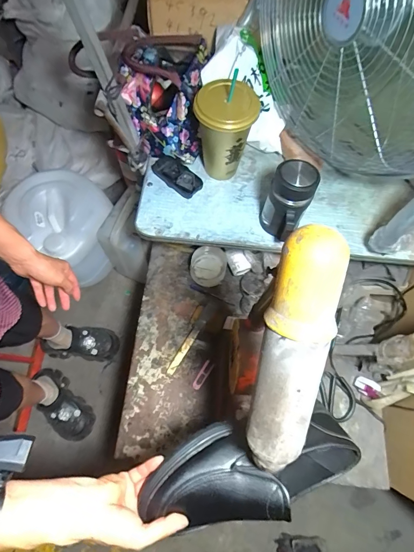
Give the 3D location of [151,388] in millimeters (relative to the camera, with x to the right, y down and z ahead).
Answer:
(-123, 251, 715)

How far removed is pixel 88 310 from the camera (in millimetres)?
1160

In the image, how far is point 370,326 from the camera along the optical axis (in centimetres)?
75.7

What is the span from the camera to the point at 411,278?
0.770 meters

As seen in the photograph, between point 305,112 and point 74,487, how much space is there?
30.70 inches

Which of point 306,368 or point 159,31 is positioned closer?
point 306,368

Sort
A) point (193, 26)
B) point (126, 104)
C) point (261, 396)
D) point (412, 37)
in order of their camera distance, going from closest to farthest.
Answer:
point (261, 396) < point (412, 37) < point (126, 104) < point (193, 26)

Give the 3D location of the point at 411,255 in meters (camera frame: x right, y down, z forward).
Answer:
(0.408, -0.040, 0.641)

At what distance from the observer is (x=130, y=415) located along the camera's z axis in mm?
692

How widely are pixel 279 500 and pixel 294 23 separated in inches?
28.34

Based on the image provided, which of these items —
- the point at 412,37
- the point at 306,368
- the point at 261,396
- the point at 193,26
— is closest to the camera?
the point at 306,368

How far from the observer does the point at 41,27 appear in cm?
100.6

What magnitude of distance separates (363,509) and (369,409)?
47.8cm

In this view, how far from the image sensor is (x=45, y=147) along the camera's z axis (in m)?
1.272

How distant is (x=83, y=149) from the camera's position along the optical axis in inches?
48.81

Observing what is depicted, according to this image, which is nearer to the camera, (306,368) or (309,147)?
(306,368)

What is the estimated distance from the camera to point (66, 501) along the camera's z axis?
33.9cm

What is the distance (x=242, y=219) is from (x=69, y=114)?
2.863 feet

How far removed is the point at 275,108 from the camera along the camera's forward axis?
0.672 m

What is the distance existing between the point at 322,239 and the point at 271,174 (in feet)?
1.607

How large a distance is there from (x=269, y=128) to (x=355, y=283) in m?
0.407

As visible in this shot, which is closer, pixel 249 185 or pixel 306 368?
pixel 306 368

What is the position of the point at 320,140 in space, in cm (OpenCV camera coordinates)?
(24.3, -29.0, 68.9)
